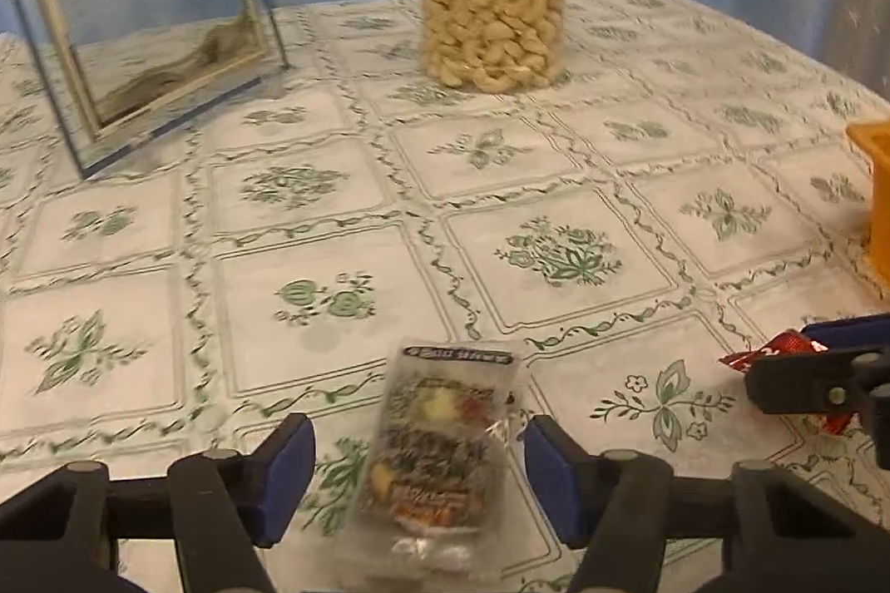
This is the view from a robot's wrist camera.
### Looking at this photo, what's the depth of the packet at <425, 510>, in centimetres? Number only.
15.4

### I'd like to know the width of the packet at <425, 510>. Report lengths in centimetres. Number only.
3.9

